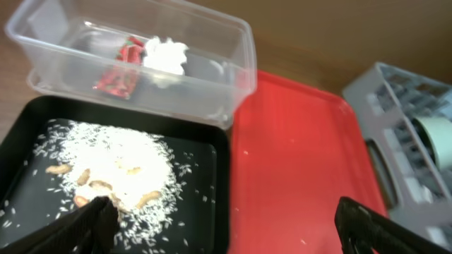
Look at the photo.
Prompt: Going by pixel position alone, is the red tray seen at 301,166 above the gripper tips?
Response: yes

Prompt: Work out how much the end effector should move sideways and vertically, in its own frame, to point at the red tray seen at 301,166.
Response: right by 5.4 in, down by 6.8 in

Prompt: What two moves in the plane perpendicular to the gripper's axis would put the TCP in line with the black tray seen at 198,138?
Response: left by 1.7 in, down by 4.2 in

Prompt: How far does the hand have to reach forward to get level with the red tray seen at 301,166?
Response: 10.7 in

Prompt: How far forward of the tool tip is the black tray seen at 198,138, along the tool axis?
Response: 10.0 in

